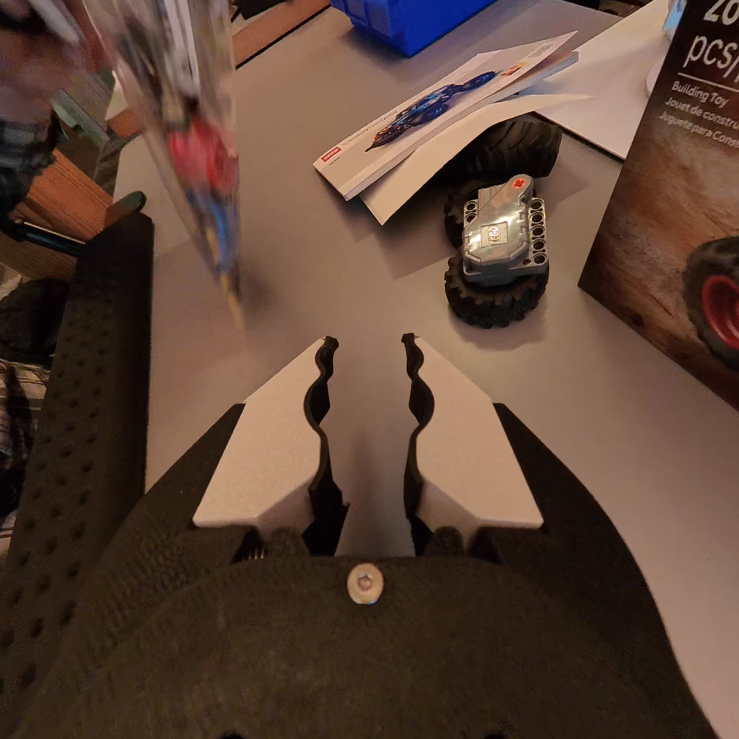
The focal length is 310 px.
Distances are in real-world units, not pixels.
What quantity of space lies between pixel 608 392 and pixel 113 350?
1.175ft

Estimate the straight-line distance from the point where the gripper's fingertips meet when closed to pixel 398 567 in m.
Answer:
0.112

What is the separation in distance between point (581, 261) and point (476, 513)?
0.608 ft

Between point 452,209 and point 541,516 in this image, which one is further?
point 452,209

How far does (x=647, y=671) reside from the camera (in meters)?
0.044

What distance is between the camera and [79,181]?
0.604 meters

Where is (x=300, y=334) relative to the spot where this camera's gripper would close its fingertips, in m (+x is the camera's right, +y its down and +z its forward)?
(-0.052, -0.011, 0.079)

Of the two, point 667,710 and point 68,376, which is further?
point 68,376

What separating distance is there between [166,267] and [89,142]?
14.902 ft

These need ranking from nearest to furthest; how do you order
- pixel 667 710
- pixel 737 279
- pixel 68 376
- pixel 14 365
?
pixel 667 710 < pixel 737 279 < pixel 68 376 < pixel 14 365

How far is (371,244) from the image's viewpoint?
248 millimetres

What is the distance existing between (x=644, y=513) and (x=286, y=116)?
1.685ft

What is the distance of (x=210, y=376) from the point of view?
0.243 meters

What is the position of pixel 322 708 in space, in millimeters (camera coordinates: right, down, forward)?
(-6, 42, 38)

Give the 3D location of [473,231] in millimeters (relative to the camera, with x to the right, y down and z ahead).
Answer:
(54, -72, 161)

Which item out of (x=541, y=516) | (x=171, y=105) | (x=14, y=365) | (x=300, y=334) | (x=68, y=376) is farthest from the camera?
(x=14, y=365)

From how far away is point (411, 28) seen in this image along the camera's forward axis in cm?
33.2

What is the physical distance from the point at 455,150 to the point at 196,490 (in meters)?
0.221

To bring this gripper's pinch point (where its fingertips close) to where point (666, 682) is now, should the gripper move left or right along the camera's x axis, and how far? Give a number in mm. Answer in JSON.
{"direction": "right", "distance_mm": 41}

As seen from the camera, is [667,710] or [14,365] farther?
[14,365]

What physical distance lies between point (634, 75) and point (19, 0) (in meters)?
0.391

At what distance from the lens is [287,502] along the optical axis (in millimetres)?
66

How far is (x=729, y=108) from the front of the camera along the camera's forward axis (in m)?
0.085

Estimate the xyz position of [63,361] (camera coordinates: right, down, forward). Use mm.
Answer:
(-280, -7, 283)

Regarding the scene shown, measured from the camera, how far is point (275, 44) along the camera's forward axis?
1.728 ft

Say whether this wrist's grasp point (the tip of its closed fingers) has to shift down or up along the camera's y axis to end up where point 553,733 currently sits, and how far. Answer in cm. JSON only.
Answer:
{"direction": "down", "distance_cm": 5.8}

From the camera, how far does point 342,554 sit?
0.523 ft
